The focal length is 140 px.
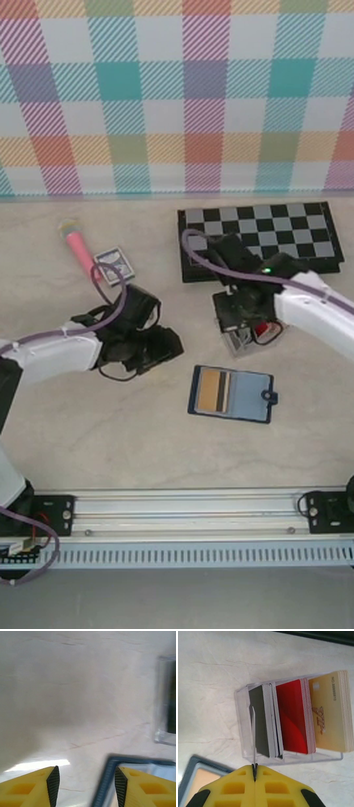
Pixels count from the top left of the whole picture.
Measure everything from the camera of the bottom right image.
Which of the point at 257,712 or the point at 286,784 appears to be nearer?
the point at 286,784

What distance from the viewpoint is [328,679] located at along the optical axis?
160mm

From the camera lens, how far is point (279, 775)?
77mm

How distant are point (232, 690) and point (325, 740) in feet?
0.470

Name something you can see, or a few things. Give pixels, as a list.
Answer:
- clear stand (241,722)

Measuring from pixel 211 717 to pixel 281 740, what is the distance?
112 millimetres

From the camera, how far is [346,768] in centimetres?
24.6

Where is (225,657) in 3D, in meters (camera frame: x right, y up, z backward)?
(-0.061, 0.092, -0.212)

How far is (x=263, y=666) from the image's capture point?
221mm

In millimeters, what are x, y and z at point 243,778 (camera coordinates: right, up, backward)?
(-12, -30, -72)

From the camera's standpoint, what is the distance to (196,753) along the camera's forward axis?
0.690 ft

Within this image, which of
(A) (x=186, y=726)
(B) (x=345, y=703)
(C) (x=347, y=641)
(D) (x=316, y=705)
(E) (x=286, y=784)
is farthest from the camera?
(C) (x=347, y=641)

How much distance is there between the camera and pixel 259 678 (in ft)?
0.723

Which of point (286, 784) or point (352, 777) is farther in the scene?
point (352, 777)

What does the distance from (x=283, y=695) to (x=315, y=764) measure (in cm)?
12.9

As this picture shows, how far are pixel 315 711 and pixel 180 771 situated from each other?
21.2cm

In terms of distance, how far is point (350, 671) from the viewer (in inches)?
9.48

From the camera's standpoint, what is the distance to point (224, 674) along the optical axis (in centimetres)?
21.3
